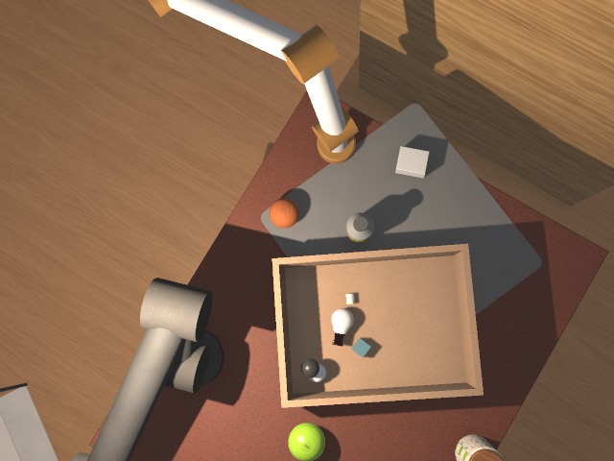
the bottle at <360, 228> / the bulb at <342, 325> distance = 0.21 m
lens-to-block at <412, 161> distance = 1.46 m
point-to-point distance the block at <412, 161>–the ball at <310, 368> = 0.49 m
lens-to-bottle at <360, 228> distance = 1.37 m
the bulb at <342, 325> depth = 1.42 m
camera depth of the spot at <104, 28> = 2.29 m
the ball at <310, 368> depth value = 1.38 m
